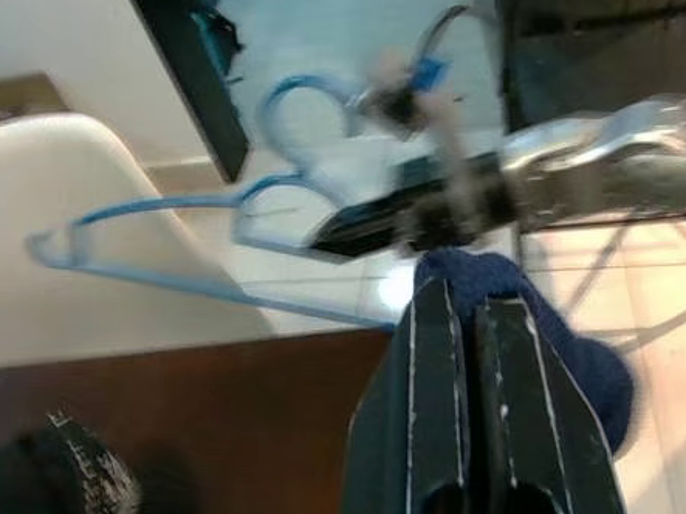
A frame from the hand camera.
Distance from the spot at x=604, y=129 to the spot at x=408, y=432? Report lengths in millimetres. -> about 309 mm
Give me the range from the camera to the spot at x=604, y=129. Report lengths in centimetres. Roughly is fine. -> about 33 cm
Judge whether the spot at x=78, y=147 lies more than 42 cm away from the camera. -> yep
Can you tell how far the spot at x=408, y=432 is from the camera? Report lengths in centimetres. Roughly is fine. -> about 7 cm
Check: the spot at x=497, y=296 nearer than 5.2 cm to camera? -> nope
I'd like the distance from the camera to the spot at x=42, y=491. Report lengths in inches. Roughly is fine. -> about 14 in
